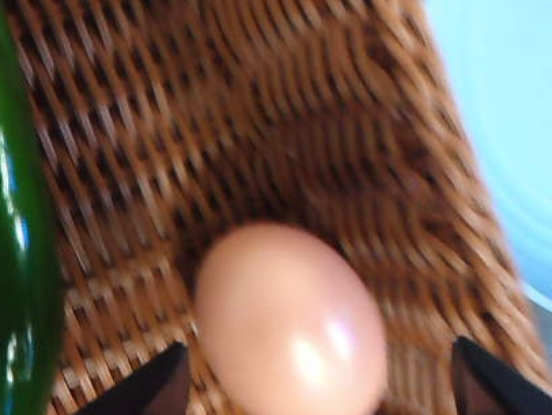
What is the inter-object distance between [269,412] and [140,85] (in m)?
0.093

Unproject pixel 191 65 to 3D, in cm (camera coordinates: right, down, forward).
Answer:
(-2.3, -3.9, 17.5)

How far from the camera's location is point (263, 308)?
0.496ft

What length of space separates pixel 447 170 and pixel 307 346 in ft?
0.176

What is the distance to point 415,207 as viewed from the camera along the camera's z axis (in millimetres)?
150

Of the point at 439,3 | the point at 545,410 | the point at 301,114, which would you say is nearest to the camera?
the point at 545,410

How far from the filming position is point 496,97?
216 mm

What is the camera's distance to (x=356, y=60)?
5.71 inches

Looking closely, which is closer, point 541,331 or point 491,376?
point 491,376

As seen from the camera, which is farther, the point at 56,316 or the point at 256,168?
the point at 256,168

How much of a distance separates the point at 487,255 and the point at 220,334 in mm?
68

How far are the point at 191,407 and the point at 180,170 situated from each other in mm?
68

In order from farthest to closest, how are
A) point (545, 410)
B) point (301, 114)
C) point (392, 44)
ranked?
point (301, 114), point (392, 44), point (545, 410)

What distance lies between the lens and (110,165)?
0.170 meters

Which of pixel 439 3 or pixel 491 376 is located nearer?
pixel 491 376

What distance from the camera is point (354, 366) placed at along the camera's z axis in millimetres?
150

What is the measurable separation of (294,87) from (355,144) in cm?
2.3

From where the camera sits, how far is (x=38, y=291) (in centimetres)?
14.1

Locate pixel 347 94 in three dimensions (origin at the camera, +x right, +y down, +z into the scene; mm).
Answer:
(18, -28, 152)

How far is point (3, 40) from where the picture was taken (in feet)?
0.455

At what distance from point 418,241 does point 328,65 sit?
49 mm

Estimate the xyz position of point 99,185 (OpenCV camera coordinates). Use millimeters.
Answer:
(-46, -6, 169)

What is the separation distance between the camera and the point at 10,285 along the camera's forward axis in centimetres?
13.8
